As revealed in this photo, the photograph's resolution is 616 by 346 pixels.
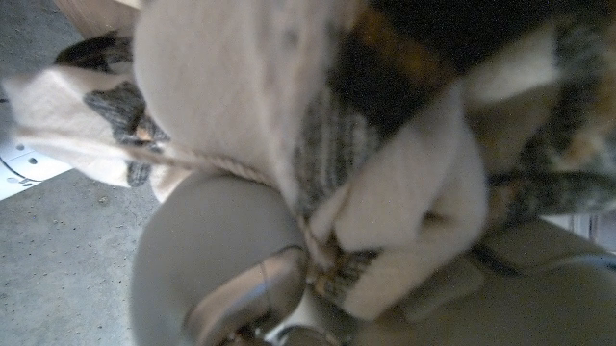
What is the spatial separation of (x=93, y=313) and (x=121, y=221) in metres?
0.257

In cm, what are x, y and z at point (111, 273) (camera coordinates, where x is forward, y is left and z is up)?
(64.3, 59.7, -24.9)

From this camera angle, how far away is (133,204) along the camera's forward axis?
2.160 feet

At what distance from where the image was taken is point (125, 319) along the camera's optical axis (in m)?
0.667

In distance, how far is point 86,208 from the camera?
1.984 feet

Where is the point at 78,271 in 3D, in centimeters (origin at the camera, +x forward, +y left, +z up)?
(60.6, 65.5, -23.0)

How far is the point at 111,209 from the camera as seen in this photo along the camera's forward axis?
633 millimetres

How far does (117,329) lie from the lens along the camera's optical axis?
66.0 centimetres

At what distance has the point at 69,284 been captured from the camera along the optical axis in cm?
59.9

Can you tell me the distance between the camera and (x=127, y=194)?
25.58 inches

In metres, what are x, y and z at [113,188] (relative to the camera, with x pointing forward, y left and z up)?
(0.631, 0.580, -0.014)

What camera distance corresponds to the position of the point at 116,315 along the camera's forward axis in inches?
25.85

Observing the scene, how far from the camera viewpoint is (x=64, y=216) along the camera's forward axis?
0.584m
